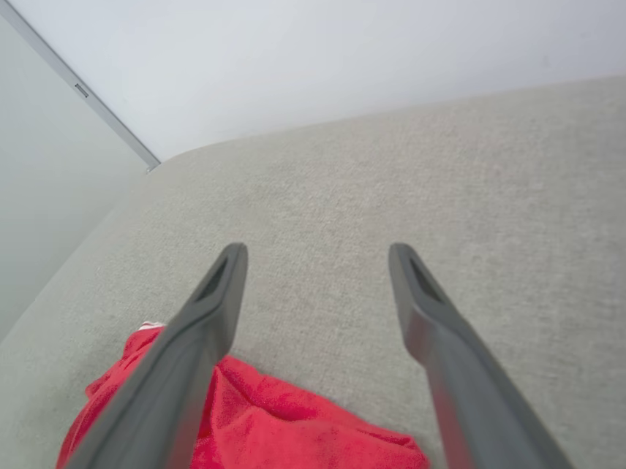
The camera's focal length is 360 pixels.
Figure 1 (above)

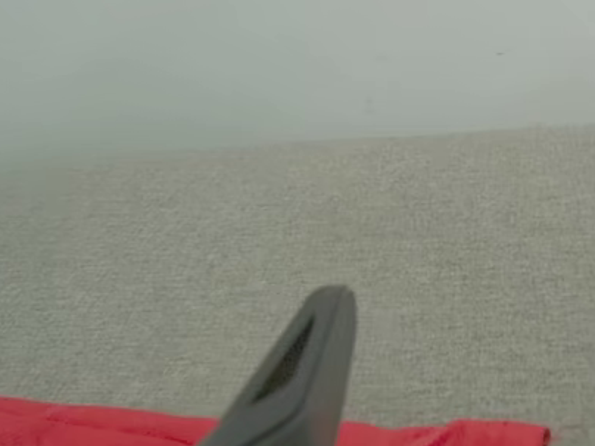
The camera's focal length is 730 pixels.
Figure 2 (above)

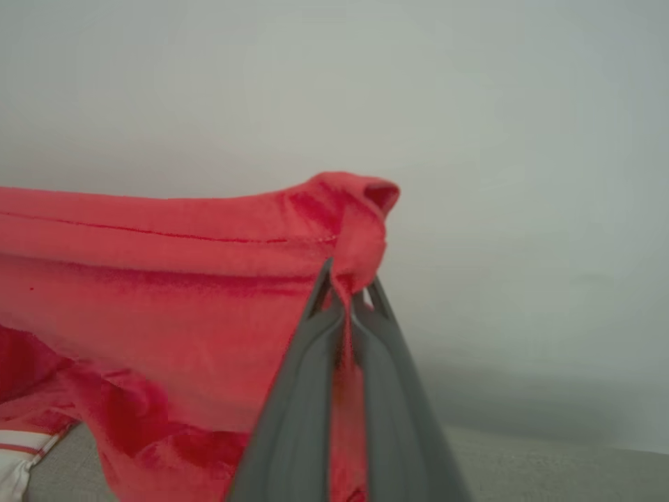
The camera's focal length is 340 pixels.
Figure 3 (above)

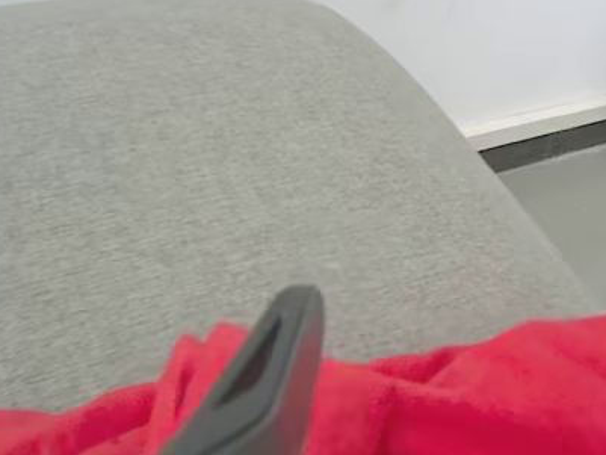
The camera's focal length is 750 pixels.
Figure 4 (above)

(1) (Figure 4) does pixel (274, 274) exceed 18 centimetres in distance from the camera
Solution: yes
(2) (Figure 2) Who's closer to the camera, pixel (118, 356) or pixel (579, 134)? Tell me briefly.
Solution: Pixel (118, 356), by the look of it.
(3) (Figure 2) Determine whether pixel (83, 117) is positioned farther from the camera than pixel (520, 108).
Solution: yes
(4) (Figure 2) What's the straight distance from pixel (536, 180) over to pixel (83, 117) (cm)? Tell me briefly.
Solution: ~43.0 centimetres
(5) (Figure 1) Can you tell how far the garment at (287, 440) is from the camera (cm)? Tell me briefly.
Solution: 16.3 centimetres from the camera.
